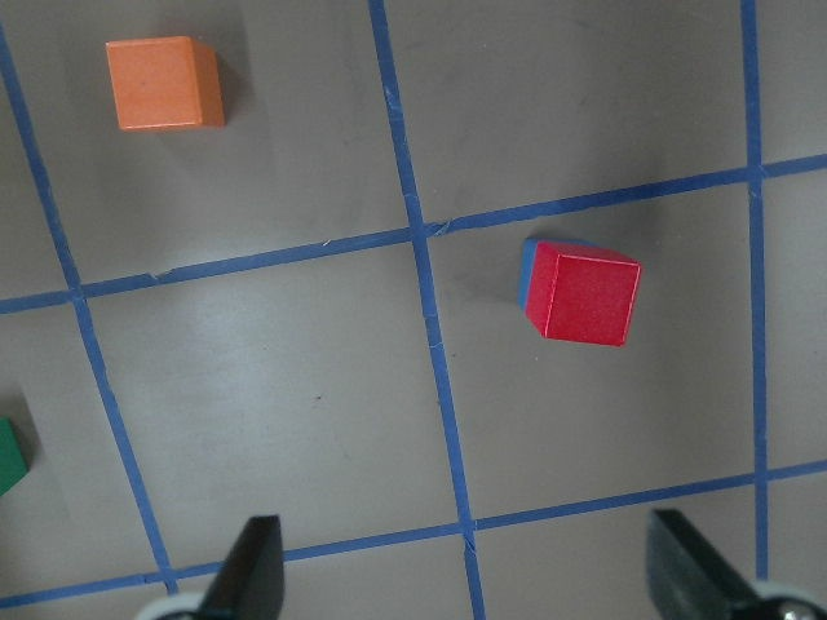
The end effector points straight at the red block @ column 588, row 293 after shifting 8.3 centimeters to the right and 4.7 centimeters up.
The side-to-side move that centers the gripper on the blue block @ column 527, row 271 is 6.2 centimeters to the right.
To line the gripper up with the blue block @ column 527, row 271 in its own frame, it must move 5.6 centimeters up.
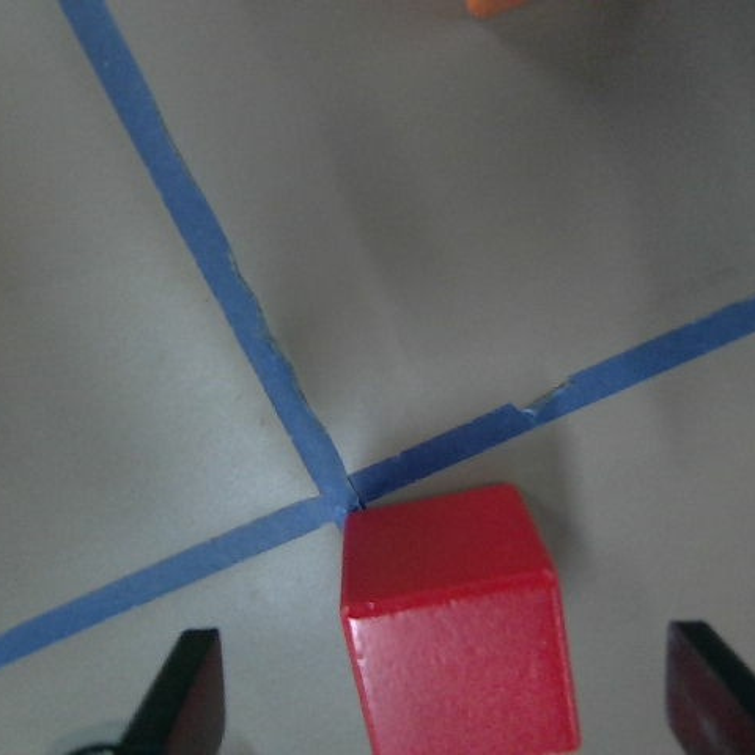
The end effector points straight at the red block @ column 456, row 636 after shifting 0.4 centimeters to the right and 0.1 centimeters up.
